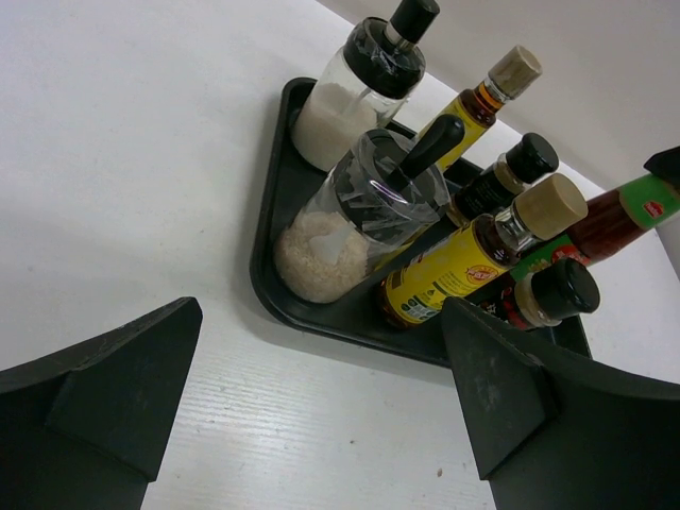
### Length of the slim yellow-labelled bottle @ [485, 249]? (in m)
0.148 m

### If you stretched a string from the slim yellow-labelled bottle @ [485, 249] straight to the black tray @ [353, 319], how long would it be? (in m)
0.105 m

### To pick up the slim yellow-labelled bottle @ [485, 249], how wide is it across? (in m)
0.035 m

